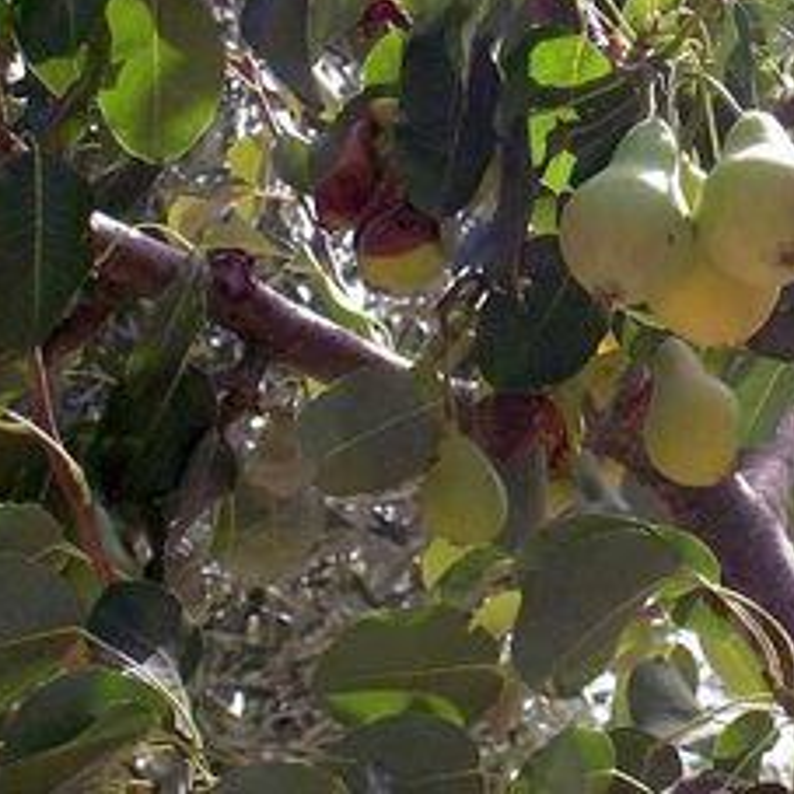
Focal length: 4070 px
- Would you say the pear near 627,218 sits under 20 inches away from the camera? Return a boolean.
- False
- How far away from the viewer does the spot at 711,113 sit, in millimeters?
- It's 1354 millimeters away.
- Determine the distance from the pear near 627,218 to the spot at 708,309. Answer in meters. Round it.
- Roughly 0.04 meters.
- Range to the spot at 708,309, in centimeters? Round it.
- That's 128 centimeters.
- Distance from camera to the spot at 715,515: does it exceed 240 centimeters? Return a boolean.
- False
